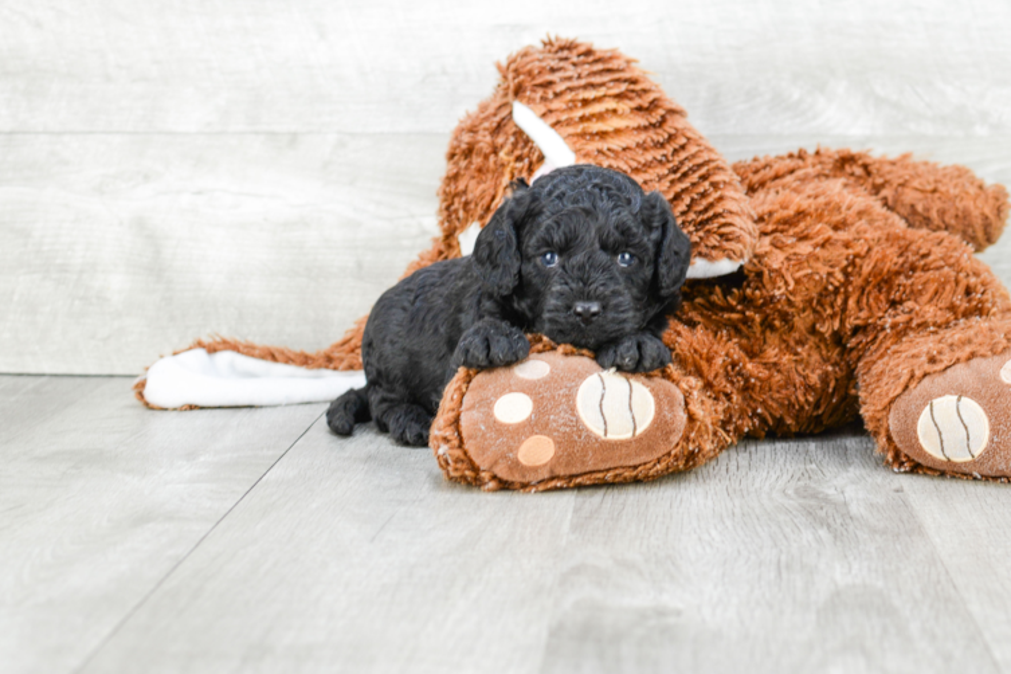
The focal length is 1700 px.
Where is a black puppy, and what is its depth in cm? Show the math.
Pixel: (521, 289)
Endpoints: (325, 415), (674, 219)
Size in the image = √((674 − 325)² + (415 − 219)²) = 400 px
Actual size ≈ 24.7 cm
Distance = focal length × actual size / size in the image = 1700 × 24.7 / 400 = 105.0 cm
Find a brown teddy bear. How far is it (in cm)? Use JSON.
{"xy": [761, 308], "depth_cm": 116.1}
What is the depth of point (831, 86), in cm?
136.8
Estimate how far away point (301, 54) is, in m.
1.385
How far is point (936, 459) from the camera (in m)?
1.063
